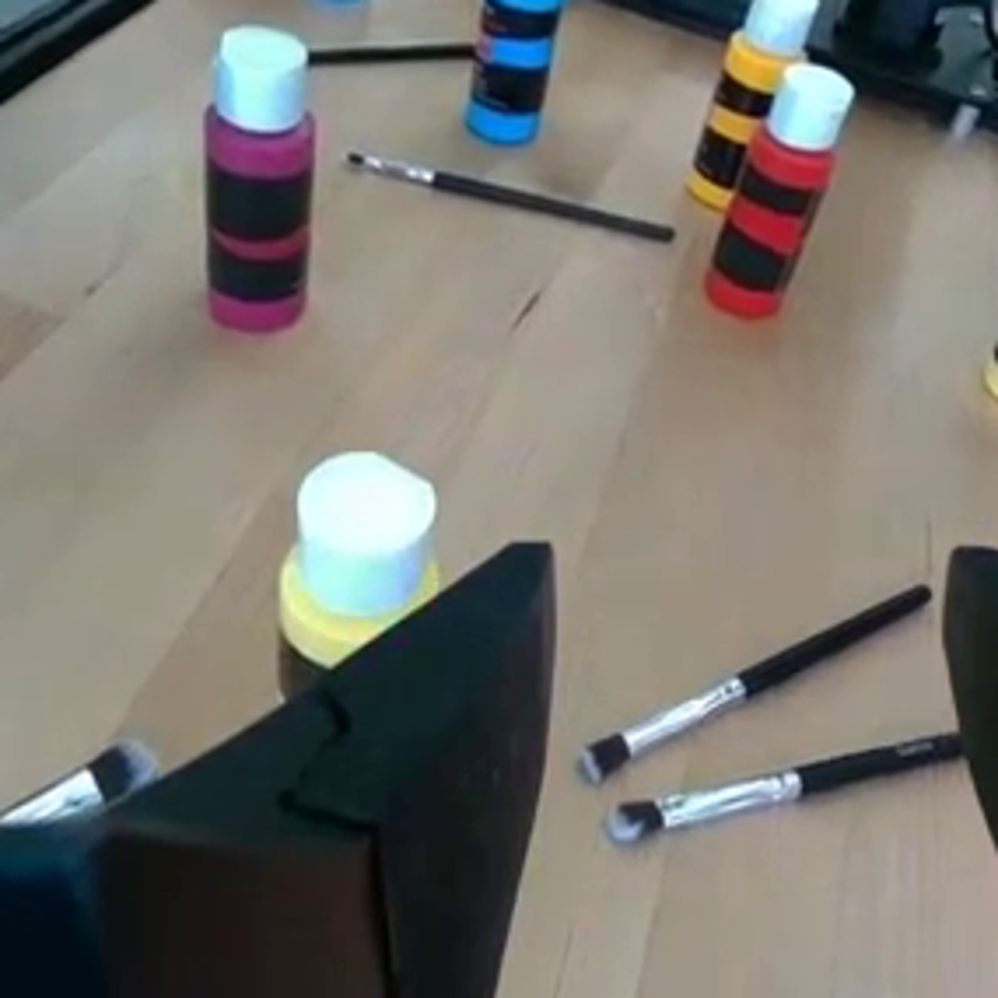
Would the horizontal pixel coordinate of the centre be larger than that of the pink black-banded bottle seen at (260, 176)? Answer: yes
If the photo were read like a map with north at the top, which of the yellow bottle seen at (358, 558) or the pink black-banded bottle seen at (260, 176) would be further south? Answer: the yellow bottle
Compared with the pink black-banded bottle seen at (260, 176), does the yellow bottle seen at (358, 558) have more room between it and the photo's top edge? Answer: yes
